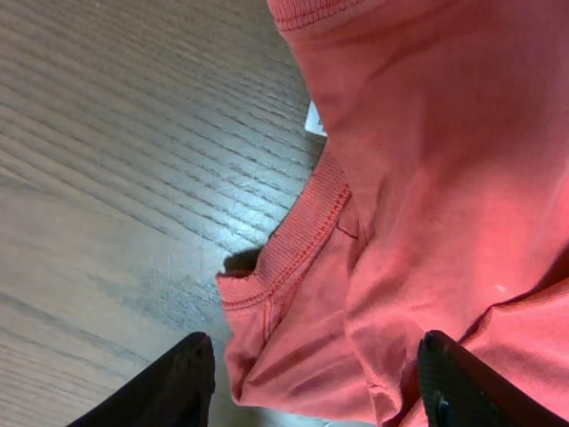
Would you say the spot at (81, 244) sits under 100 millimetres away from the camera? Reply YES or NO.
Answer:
NO
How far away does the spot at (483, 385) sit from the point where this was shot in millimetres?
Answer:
63 millimetres
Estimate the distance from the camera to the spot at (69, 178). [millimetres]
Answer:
182 millimetres
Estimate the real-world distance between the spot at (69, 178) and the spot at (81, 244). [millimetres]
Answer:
32 millimetres
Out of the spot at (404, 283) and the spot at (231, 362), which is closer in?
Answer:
the spot at (404, 283)
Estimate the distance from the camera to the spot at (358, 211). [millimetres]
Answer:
158 millimetres
